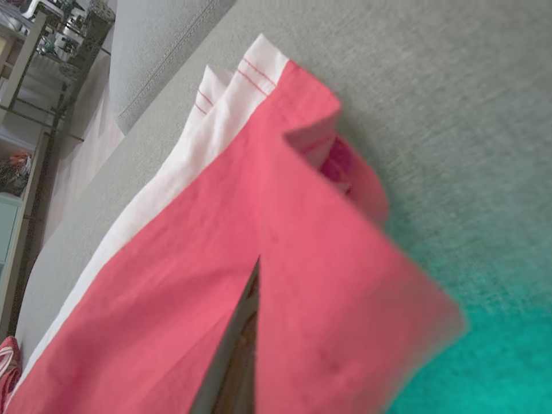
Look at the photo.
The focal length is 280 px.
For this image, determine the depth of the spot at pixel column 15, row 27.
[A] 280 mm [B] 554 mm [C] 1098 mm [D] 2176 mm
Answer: [D] 2176 mm
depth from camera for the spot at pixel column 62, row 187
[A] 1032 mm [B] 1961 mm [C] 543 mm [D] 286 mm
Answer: [B] 1961 mm
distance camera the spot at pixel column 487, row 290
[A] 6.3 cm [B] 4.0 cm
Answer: [A] 6.3 cm
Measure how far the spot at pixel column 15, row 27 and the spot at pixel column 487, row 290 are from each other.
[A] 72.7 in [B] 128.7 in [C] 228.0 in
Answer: [B] 128.7 in
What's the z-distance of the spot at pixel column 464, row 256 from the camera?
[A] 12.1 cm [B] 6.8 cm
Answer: [B] 6.8 cm
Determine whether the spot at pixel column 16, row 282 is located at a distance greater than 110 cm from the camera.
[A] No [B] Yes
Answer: [B] Yes
